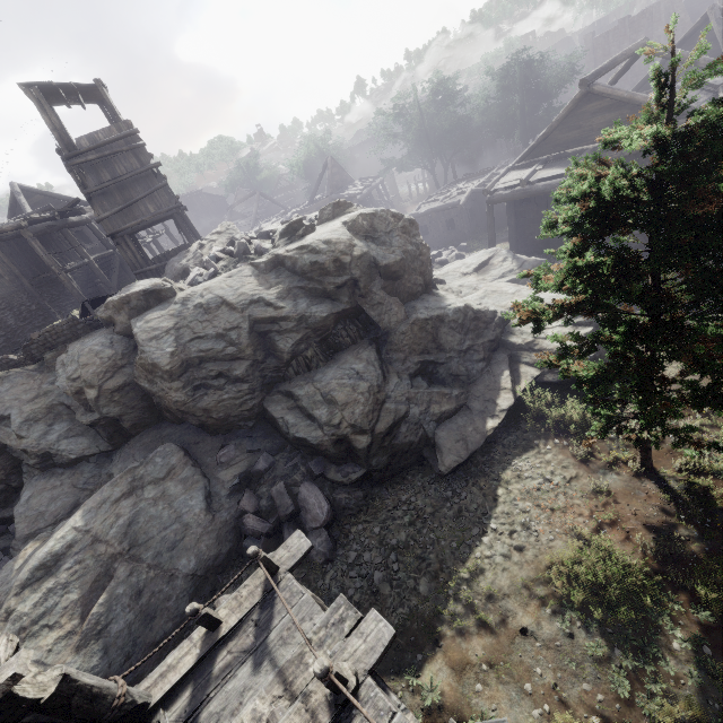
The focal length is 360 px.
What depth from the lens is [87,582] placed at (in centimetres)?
833

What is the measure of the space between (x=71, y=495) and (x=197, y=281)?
818 cm

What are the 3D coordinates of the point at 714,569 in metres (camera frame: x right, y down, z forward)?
(6.42, 3.79, 6.58)

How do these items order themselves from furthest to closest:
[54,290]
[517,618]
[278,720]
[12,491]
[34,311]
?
[54,290]
[34,311]
[12,491]
[517,618]
[278,720]

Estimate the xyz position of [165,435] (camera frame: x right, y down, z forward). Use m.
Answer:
(-6.52, 2.46, 12.02)

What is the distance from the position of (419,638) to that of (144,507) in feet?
24.5

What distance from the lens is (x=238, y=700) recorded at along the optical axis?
16.6ft

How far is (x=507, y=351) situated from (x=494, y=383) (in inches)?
66.7

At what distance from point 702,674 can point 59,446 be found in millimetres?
17118

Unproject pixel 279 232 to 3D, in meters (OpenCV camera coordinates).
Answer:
(-2.95, -4.65, 13.00)

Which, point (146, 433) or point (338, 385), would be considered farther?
point (146, 433)

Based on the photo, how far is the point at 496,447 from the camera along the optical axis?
10.5 m

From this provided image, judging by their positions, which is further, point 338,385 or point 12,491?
point 12,491

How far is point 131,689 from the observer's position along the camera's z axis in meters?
5.06

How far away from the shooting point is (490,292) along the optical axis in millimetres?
15438

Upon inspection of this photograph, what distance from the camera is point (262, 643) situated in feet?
18.3

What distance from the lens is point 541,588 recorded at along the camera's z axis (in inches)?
283

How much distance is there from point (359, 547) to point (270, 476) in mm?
3401

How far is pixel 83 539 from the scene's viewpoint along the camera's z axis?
873 centimetres

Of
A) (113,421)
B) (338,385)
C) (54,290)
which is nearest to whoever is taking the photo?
(338,385)

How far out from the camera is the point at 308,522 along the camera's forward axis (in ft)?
31.7

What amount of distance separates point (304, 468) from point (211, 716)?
19.3 ft

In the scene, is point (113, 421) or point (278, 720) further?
point (113, 421)
